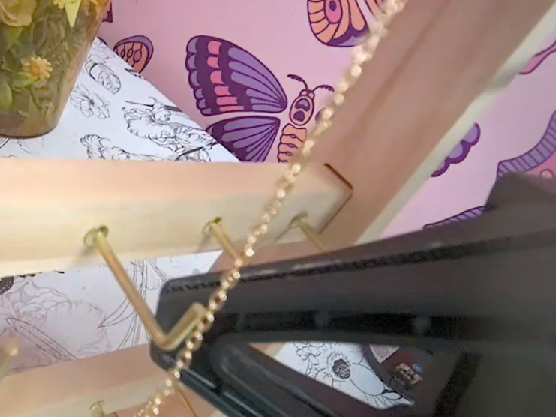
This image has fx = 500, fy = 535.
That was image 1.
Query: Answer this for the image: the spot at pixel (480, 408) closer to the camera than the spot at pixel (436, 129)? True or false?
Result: True.
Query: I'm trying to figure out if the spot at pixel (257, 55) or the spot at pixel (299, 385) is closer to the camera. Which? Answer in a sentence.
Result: The spot at pixel (299, 385) is the nearer one.
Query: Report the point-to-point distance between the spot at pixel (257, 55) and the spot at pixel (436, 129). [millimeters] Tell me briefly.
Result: About 510 millimetres.
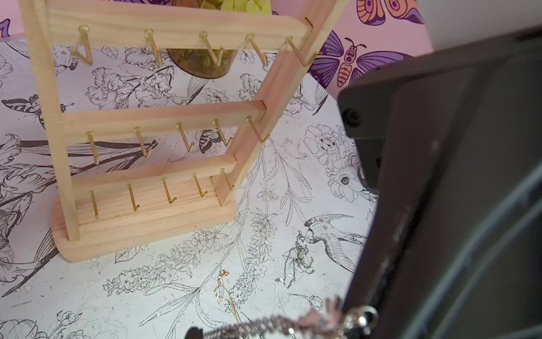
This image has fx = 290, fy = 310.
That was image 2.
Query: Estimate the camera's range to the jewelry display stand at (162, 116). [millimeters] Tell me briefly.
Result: Depth: 254 millimetres.
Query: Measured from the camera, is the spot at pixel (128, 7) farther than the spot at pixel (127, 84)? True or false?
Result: False.
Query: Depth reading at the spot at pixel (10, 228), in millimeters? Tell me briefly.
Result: Somewhere near 288 millimetres.
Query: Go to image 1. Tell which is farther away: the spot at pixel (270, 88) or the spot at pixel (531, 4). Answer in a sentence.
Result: It would be the spot at pixel (270, 88).
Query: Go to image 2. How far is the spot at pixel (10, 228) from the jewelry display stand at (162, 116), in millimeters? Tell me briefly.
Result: Around 238 millimetres, point to point.
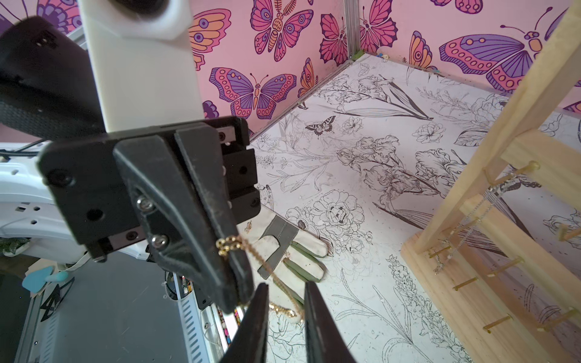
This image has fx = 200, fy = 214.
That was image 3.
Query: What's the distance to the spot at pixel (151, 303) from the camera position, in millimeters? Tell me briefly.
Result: 479 millimetres from the camera.
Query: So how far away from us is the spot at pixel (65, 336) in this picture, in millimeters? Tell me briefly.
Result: Approximately 509 millimetres.
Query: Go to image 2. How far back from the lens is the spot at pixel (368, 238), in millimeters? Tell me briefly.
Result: Roughly 75 millimetres from the viewpoint.
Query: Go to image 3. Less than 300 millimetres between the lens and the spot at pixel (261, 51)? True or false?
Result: False.
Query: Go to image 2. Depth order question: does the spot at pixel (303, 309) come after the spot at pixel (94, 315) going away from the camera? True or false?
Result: True.
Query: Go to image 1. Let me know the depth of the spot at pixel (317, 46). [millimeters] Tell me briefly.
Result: Depth: 622 millimetres.
